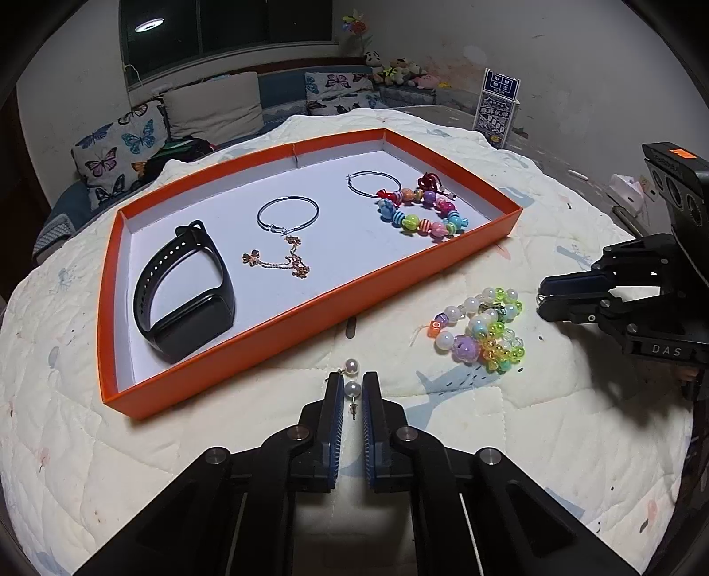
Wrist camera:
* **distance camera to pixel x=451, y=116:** 49.8 centimetres
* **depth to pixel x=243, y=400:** 11.5 centimetres
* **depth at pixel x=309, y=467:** 6.8 centimetres
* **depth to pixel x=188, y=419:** 10.6 centimetres
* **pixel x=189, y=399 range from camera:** 11.2 centimetres
